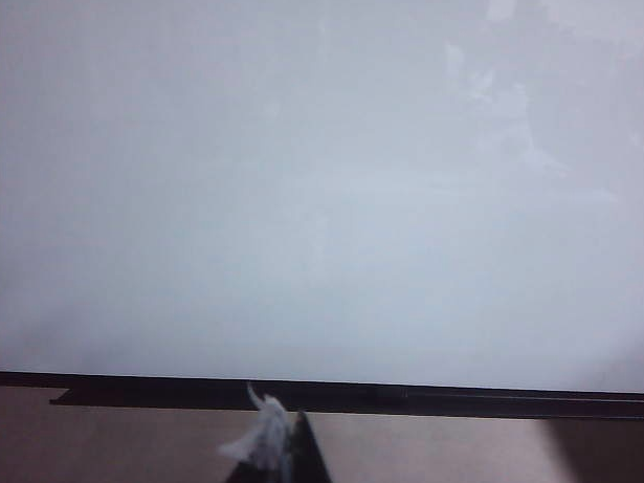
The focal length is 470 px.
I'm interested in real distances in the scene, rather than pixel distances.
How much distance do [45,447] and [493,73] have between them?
1.500ft

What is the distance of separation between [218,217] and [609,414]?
16.61 inches

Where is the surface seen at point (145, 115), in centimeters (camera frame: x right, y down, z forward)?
(-13.5, -9.6, 36.7)

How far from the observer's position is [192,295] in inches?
16.87

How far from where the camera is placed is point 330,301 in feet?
1.421

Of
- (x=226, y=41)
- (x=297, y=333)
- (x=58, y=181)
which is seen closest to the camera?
(x=226, y=41)

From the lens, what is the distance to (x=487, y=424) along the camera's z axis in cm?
44.1

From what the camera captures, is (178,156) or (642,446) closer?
(178,156)

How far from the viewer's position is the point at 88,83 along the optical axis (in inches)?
14.09

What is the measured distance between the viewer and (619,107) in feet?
1.211

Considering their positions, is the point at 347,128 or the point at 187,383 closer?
the point at 347,128

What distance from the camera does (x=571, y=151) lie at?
0.383 meters

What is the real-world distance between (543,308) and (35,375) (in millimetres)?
481

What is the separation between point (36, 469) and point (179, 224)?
0.704 feet

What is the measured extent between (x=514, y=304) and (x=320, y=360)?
18.9 centimetres

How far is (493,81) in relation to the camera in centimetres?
35.9

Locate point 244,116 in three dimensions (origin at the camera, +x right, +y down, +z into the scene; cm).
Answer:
(-6.0, -9.6, 36.8)

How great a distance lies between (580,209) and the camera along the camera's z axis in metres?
0.403

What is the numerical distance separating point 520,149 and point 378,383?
25.8 centimetres

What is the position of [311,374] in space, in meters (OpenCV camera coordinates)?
(-0.010, 0.130, 0.464)

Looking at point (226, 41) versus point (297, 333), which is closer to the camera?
point (226, 41)

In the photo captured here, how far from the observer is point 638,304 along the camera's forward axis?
1.452ft

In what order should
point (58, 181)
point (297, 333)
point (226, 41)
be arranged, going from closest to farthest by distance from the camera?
point (226, 41)
point (58, 181)
point (297, 333)
